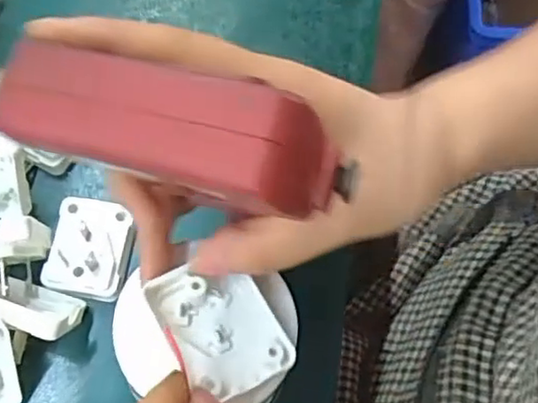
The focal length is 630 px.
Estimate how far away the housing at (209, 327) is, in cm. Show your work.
Edges: (176, 267), (245, 397)
True size ≈ 5.2 cm
Size in the image = √((245 - 176)² + (397 - 267)²) = 147 px
Distance from the camera = focal length · true size / size in the image = 630 · 5.2 / 147 = 22.3 cm
